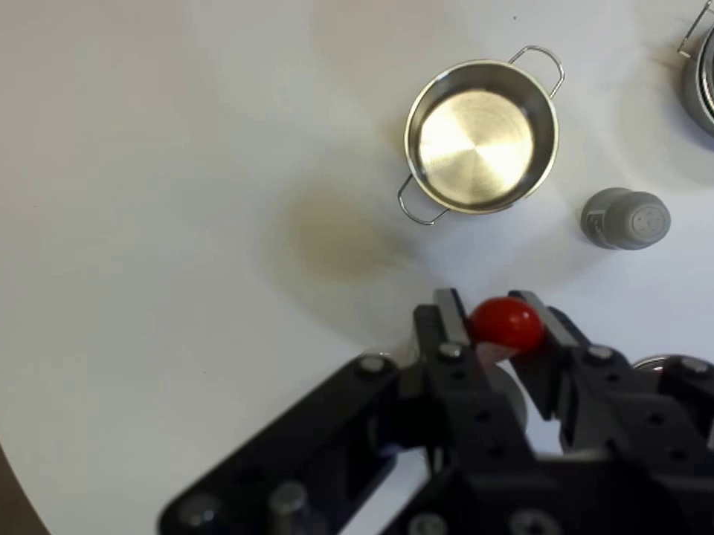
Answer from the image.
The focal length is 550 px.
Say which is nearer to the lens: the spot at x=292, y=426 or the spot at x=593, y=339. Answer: the spot at x=292, y=426
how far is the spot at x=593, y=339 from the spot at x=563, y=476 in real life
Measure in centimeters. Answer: 35.9 centimetres
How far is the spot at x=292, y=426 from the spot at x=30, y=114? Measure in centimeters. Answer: 49.5 centimetres
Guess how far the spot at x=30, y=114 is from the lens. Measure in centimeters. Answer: 48.6 centimetres
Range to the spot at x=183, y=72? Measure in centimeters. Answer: 45.7 centimetres
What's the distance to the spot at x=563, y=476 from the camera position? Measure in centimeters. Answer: 9.1 centimetres
